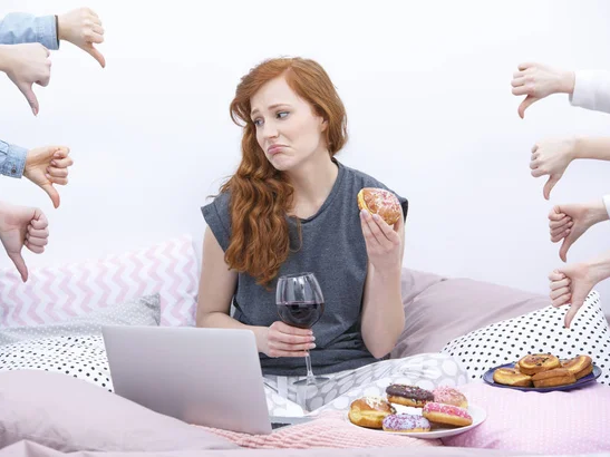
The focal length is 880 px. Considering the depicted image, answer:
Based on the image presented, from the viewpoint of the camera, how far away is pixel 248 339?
5.37 ft

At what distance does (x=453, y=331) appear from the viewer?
2906mm

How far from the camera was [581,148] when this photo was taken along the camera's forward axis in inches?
94.1

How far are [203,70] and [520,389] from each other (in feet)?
5.94

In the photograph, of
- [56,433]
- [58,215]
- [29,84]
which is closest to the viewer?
[56,433]

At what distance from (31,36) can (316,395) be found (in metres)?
1.33

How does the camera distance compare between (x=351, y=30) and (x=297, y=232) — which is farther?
(x=351, y=30)

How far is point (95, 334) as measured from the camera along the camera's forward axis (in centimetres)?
286

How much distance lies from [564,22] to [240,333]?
232 centimetres

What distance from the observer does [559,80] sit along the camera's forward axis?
2255mm

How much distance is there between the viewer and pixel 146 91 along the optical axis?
11.1 feet

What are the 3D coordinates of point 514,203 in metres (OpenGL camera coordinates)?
(0.81, 0.10, -3.42)

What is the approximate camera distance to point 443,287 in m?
3.14

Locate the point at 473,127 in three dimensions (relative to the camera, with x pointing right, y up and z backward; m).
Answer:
(0.65, 0.39, -3.43)

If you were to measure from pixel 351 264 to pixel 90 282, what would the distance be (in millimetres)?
985

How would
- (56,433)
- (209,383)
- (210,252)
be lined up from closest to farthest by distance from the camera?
(56,433), (209,383), (210,252)

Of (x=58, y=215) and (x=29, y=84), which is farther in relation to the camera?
(x=58, y=215)

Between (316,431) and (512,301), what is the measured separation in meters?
1.45

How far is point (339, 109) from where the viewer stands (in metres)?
2.86

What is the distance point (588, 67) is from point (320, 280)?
56.2 inches

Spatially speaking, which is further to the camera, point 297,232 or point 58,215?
point 58,215

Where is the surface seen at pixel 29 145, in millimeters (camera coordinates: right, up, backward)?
(-1025, 309, -3284)

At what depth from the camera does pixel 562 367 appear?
229 centimetres
